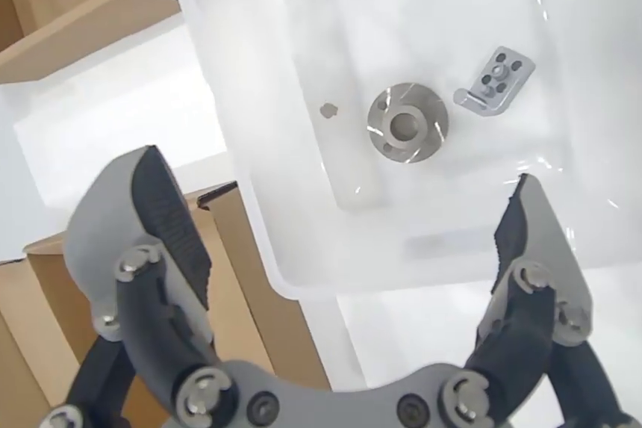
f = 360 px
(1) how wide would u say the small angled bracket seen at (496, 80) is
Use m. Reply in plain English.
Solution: The small angled bracket seen at (496, 80) measures 0.026 m across.
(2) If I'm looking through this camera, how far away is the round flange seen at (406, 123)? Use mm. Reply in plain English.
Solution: From where the picture was taken, the round flange seen at (406, 123) is about 243 mm away.
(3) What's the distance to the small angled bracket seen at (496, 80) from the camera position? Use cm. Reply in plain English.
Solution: The camera sees the small angled bracket seen at (496, 80) at a depth of 22.5 cm.
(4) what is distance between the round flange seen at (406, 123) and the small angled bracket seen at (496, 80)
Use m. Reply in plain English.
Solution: Between the round flange seen at (406, 123) and the small angled bracket seen at (496, 80), the distance is 0.061 m.
